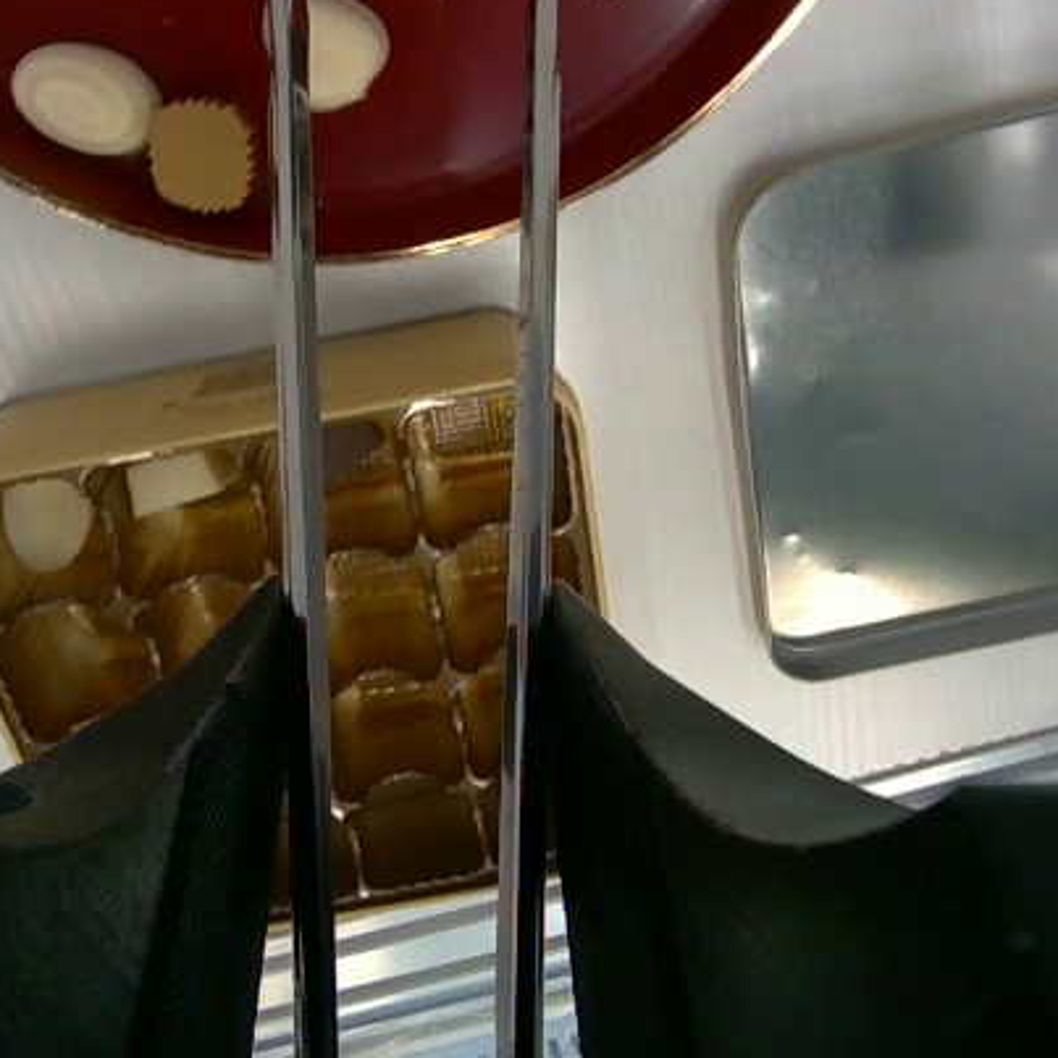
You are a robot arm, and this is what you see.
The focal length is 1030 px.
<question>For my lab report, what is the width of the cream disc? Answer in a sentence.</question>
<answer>It measures about 3.5 centimetres.</answer>
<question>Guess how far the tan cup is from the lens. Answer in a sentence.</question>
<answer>It's roughly 26.8 centimetres from the lens.</answer>
